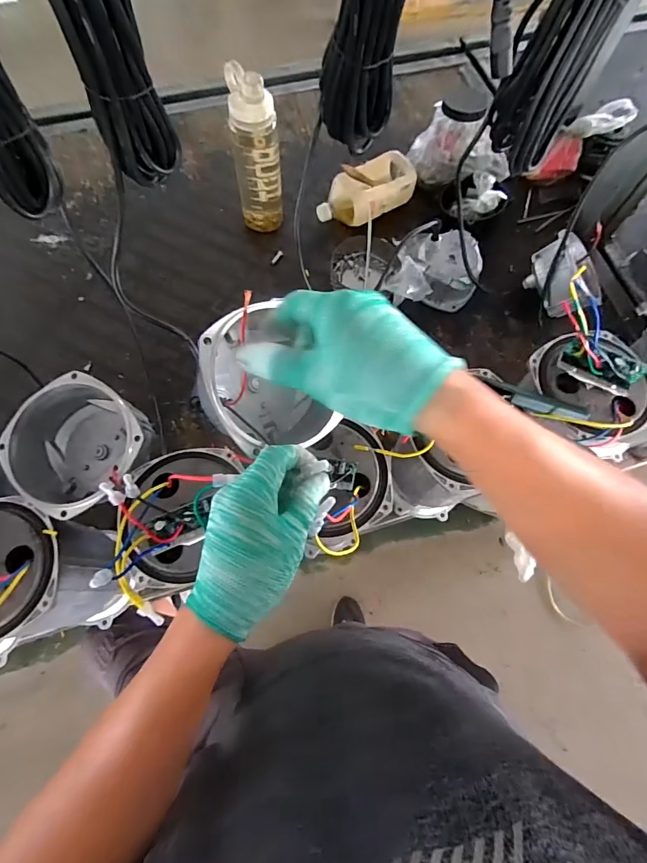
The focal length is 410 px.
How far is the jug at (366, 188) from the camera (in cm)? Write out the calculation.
Edge pixels: (316, 208), (416, 175)
Physical span ≈ 21.4 cm
Span in the image = √((416 - 316)² + (208 - 175)²) = 105 px
Distance = focal length × physical span / span in the image = 410 × 21.4 / 105 = 83.6 cm
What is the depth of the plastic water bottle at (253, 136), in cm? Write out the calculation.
Edge pixels: (248, 70), (263, 233)
Physical span ≈ 29.2 cm
Span in the image = √((263 - 248)² + (233 - 70)²) = 164 px
Distance = focal length × physical span / span in the image = 410 × 29.2 / 164 = 73.0 cm
